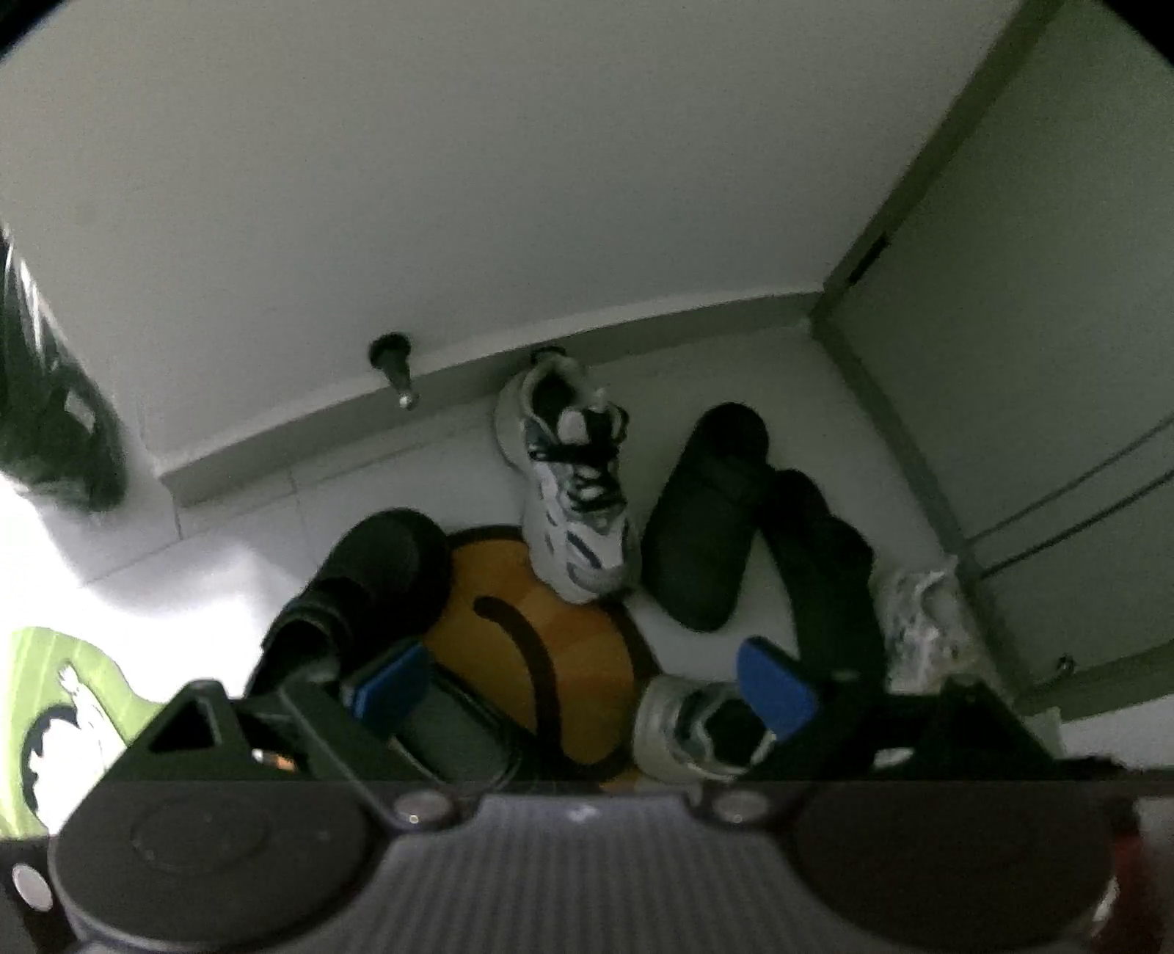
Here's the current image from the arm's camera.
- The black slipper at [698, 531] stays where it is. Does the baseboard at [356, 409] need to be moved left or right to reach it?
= right
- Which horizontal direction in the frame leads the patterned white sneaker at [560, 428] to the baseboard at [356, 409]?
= left
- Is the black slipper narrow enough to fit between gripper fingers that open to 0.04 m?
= No.
